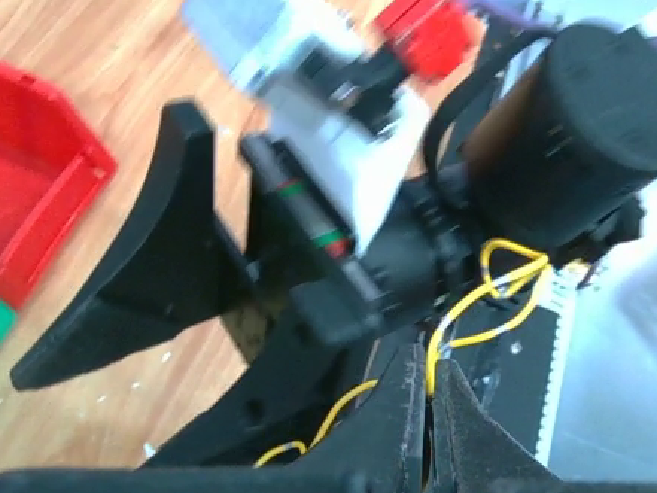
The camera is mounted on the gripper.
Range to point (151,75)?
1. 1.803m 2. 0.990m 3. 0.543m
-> 3
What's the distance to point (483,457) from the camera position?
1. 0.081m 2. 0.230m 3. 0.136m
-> 1
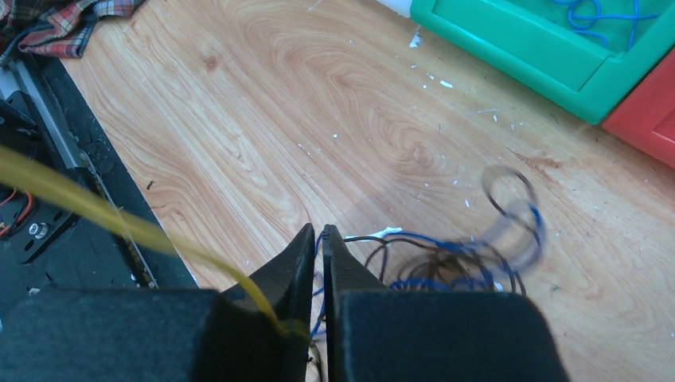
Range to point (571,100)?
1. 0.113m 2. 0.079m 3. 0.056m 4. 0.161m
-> 4
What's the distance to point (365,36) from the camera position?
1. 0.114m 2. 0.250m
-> 2
